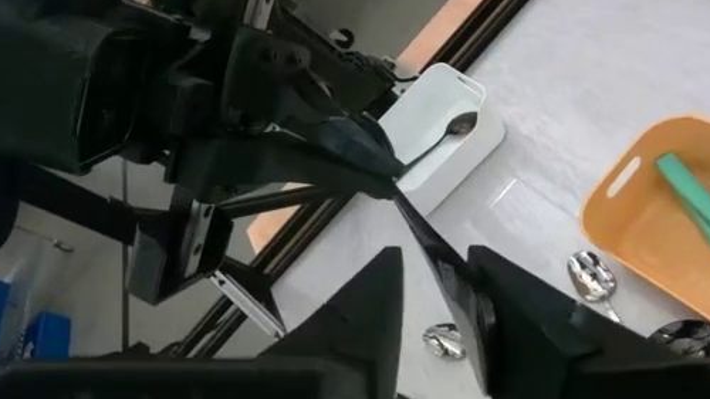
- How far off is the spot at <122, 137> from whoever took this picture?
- ~178 mm
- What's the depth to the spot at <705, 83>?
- ~463 mm
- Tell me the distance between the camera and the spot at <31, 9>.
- ~139 mm
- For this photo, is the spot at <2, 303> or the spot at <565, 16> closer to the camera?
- the spot at <565, 16>
